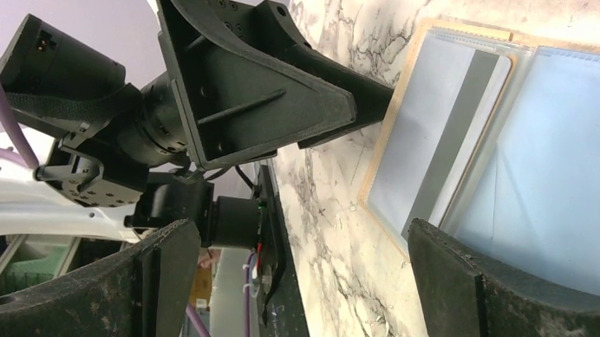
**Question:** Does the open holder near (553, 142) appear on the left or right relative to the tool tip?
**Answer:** right

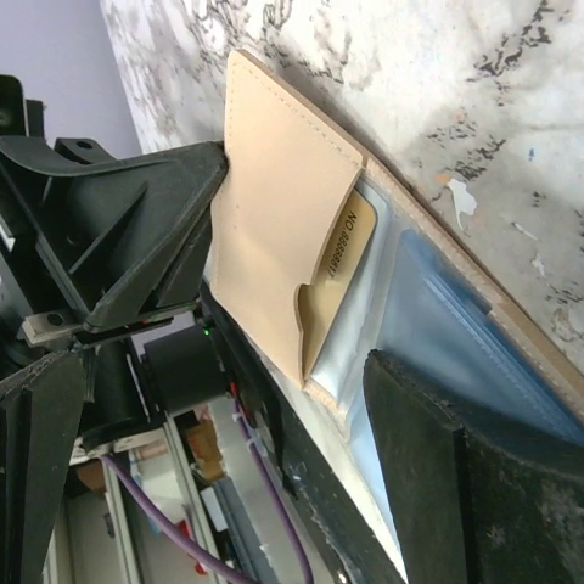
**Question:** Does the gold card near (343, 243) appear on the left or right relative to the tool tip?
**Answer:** right

